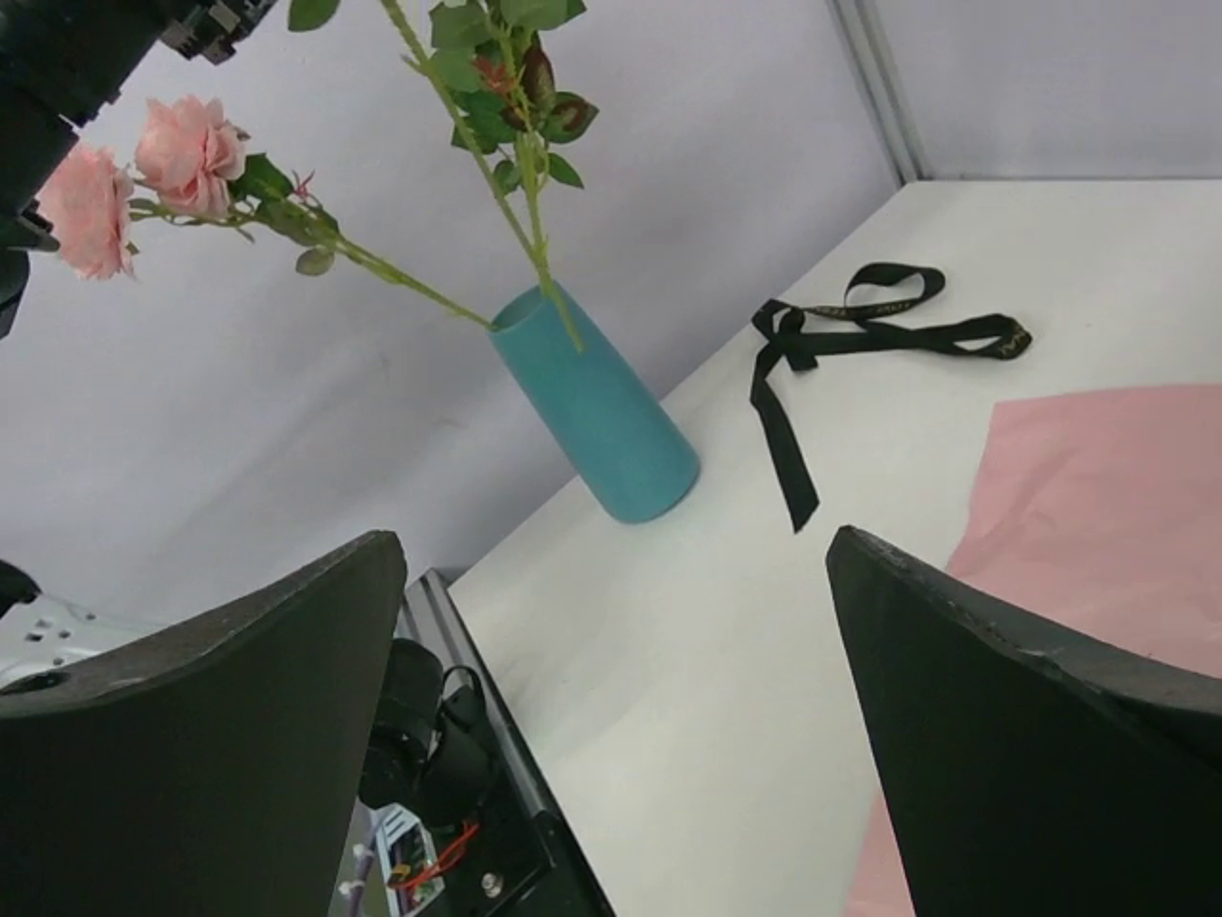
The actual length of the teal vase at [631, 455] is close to 22.1cm.
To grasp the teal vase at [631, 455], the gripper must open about 8.7cm.
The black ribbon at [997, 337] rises 2.0cm from the tabletop.
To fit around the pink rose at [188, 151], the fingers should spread 6.1cm.
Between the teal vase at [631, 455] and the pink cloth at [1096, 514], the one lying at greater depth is the teal vase.
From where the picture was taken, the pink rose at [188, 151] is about 44.6cm away.
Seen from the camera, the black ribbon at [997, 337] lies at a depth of 58.7cm.
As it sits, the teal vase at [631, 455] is 21.4cm tall.
